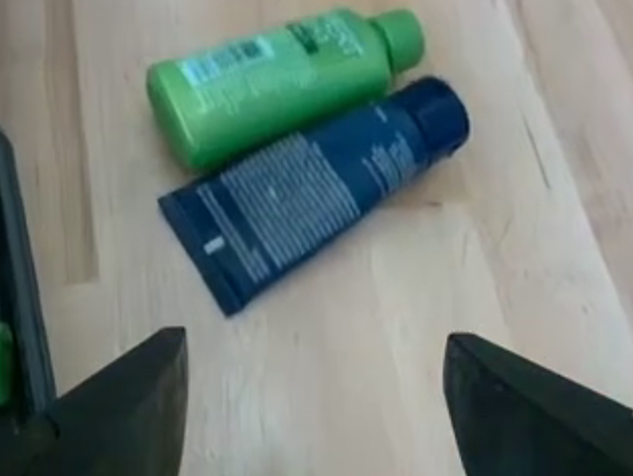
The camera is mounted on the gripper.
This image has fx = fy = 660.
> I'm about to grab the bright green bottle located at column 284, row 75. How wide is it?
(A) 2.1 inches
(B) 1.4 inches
B
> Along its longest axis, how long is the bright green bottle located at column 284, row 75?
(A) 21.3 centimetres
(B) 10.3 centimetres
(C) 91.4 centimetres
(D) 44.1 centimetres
B
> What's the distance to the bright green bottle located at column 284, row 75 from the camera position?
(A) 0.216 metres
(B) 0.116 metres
A
